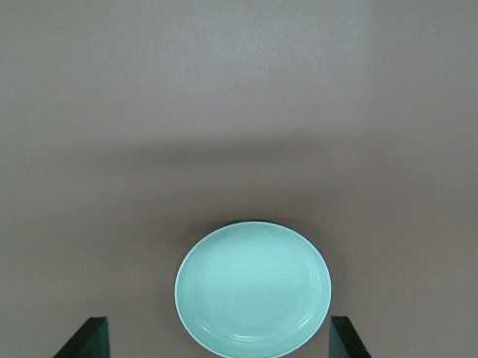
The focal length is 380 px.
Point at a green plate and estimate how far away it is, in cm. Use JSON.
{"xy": [253, 290], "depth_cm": 49.3}
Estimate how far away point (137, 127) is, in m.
0.445
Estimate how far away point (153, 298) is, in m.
0.499
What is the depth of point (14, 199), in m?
0.463
